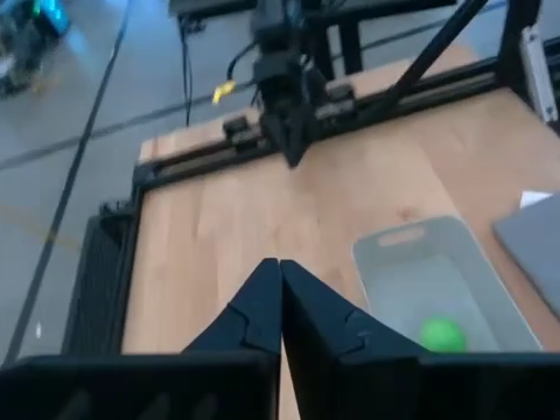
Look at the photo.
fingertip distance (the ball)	37.6 cm
